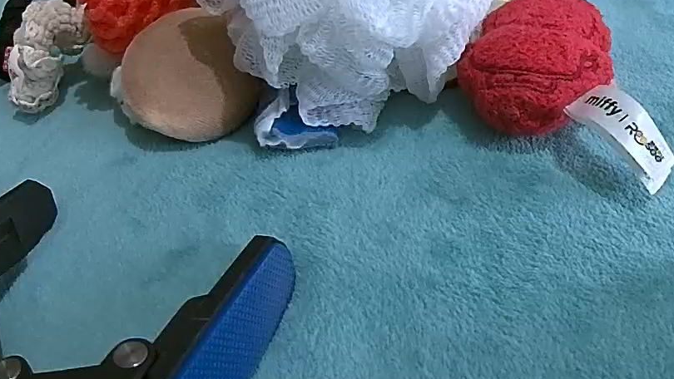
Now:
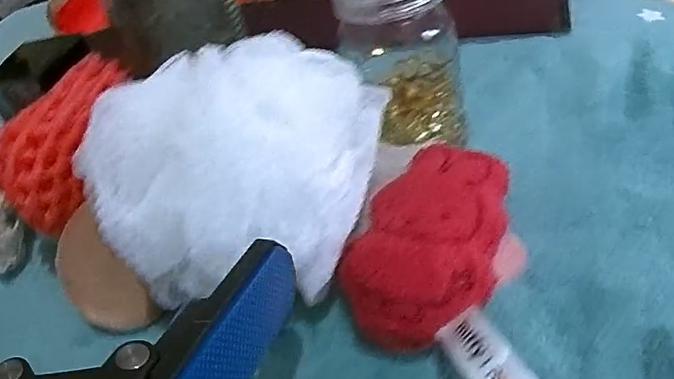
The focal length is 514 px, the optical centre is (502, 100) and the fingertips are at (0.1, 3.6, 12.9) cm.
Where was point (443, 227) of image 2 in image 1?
[569, 22]
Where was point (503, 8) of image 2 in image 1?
out of view
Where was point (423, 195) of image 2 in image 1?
[544, 3]
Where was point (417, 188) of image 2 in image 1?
[536, 0]
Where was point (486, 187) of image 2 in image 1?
[593, 12]
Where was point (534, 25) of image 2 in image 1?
out of view
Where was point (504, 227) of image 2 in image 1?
[610, 44]
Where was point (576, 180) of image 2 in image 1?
[648, 43]
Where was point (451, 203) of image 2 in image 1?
[571, 8]
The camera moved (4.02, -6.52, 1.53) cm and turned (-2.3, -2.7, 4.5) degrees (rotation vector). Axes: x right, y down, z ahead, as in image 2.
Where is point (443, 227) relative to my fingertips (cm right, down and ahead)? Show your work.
Match in image 1: (569, 22)
Lens distortion: small
Corrected for the turn = (569, 22) rotated by (2.3, 2.7, -4.5) degrees = (587, -6)
Disparity in y = -6 - 227 = -233 px
Pixels from centre = -6 - 100 = -106 px
Depth = (focal length * move down - pixels from centre * move ahead) / disparity = (514 * (-6.52) - (-106) * 1.53) / (-233) = (-3351.28 - (-162.18)) / (-233) = -3189.1 / (-233) = 13.7 cm
Right of the camera = (x - centre x) * depth / focal length = (443 - 502) * 13.7 / 514 = -1.6 cm
Down from the camera = (y - centre y) * depth / focal length = (227 - 100) * 13.7 / 514 = 3.4 cm
From the fingertips = (right, down, depth) - fingertips = (-1.6, 3.4, 13.7) - (0.1, 3.6, 12.9) = (-1.7, -0.2, 0.8) cm
Is that point where the fingertips would close? maybe
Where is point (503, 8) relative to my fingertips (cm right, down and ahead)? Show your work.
Match in image 1: out of view, so can't triangulate
Depth ~ 26.2 cm
Right of the camera = (x - centre x) * depth / focal length = (503 - 502) * 26.2 / 514 = 0.1 cm
Down from the camera = (y - centre y) * depth / focal length = (8 - 100) * 26.2 / 514 = -4.7 cm
From the fingertips = (right, down, depth) - fingertips = (0.1, -4.7, 26.2) - (0.1, 3.6, 12.9) = (0.0, -8.3, 13.3) cm
Is that point where the fingertips would close? no
